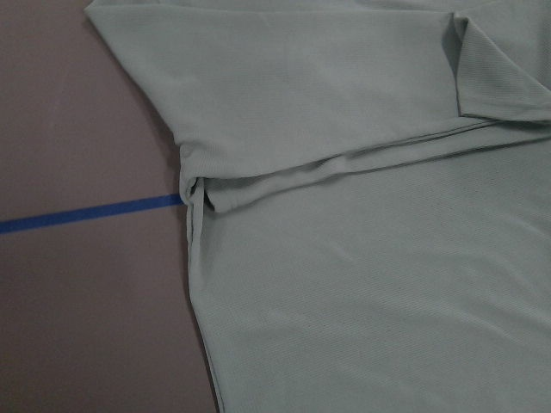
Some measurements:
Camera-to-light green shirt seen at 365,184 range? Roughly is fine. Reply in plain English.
It's roughly 38 centimetres from the lens.
